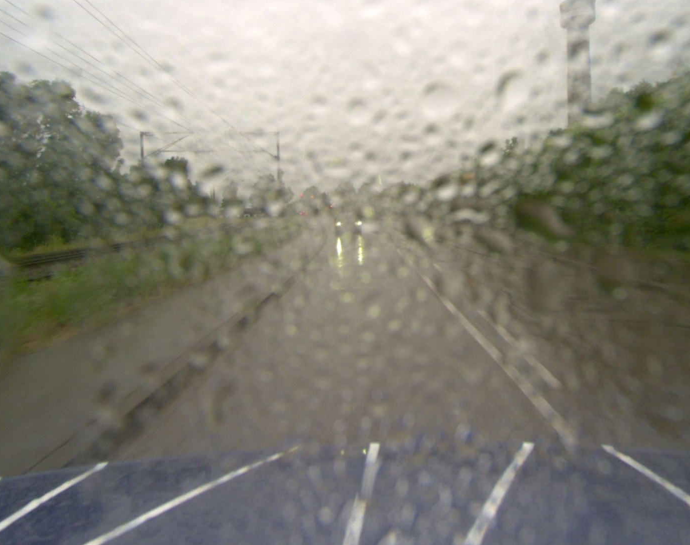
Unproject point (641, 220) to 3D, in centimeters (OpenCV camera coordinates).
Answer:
(773, -136, 1120)

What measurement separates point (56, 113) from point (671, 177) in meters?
25.8

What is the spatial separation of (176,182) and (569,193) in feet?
183

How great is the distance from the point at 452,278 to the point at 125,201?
38112 millimetres

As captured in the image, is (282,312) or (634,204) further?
(634,204)

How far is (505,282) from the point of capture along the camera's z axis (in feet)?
31.9

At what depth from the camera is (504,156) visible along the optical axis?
21921 millimetres

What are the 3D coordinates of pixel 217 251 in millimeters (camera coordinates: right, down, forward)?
(-3181, -602, 11782)

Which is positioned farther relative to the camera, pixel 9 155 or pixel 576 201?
pixel 9 155

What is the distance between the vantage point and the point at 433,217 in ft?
155

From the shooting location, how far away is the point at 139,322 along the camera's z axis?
22.8 feet

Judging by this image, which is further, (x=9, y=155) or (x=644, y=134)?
(x=9, y=155)

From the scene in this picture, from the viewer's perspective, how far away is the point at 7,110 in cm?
2129

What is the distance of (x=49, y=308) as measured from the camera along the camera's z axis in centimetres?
646

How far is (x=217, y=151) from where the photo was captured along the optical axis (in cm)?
3330

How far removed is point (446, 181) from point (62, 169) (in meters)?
27.5

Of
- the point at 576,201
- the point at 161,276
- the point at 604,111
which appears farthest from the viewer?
the point at 604,111

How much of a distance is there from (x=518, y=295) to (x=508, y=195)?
1471cm

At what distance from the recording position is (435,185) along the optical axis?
42.5 metres

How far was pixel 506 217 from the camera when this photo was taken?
23.2m

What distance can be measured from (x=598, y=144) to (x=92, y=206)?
103 ft

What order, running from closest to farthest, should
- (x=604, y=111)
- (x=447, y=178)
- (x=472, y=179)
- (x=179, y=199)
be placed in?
(x=472, y=179)
(x=604, y=111)
(x=447, y=178)
(x=179, y=199)

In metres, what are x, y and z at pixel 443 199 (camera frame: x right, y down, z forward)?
(8.97, -6.61, 39.54)
